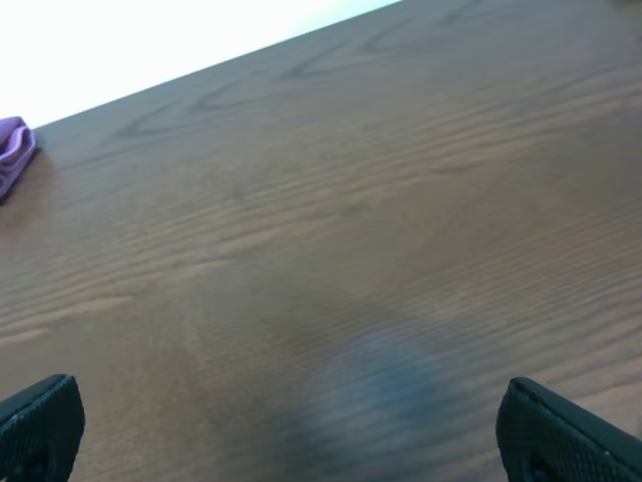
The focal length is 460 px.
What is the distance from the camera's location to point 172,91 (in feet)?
1.761

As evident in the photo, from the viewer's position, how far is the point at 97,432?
243 mm

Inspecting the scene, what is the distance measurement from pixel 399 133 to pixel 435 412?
24.3 cm

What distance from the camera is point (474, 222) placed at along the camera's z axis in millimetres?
310

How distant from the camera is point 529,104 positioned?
393 mm

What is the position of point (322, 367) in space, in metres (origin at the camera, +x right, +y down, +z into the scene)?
(0.000, 0.070, 0.251)

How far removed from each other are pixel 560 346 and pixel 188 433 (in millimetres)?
198

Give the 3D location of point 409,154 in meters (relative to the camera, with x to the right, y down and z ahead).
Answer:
(0.070, -0.069, 0.371)

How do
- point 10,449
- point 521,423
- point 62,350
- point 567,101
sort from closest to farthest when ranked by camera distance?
1. point 10,449
2. point 521,423
3. point 62,350
4. point 567,101

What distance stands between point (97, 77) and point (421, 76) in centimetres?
38.6

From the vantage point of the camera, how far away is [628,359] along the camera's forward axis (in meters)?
0.230

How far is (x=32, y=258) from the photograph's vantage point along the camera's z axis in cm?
35.8

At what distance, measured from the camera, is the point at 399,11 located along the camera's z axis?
582 mm

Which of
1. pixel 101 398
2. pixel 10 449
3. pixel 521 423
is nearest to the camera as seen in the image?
pixel 10 449

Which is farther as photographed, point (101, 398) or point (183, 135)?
point (183, 135)

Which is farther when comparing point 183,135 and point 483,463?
point 183,135

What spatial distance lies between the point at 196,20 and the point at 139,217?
300 millimetres

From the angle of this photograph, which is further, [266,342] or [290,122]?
[290,122]

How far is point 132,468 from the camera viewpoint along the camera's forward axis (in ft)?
0.744

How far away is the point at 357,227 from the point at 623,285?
0.514ft

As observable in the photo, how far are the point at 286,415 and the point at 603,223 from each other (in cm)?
22.4

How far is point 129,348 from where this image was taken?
0.919 ft

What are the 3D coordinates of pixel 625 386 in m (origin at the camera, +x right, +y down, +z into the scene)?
(0.142, 0.068, 0.222)
